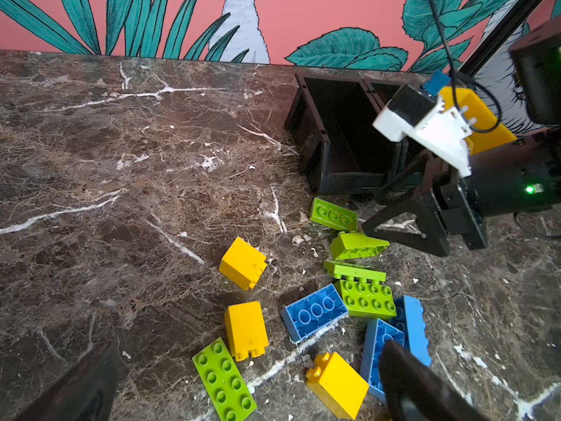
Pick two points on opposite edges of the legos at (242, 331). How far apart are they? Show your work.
Actual size ~ 3.6 cm
Opposite edges: (227, 335), (265, 327)
Apparent size = sqrt((265 - 227)**2 + (335 - 327)**2) = 39 px
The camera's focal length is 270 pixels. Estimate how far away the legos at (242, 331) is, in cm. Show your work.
Depth = focal length * actual size / apparent size = 270 * 3.6 / 39 = 24.9 cm
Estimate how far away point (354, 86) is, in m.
0.44
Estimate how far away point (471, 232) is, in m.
0.23
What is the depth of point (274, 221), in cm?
35.6
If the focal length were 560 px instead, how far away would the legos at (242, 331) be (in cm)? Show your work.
Depth = focal length * actual size / apparent size = 560 * 3.6 / 39 = 51.7 cm
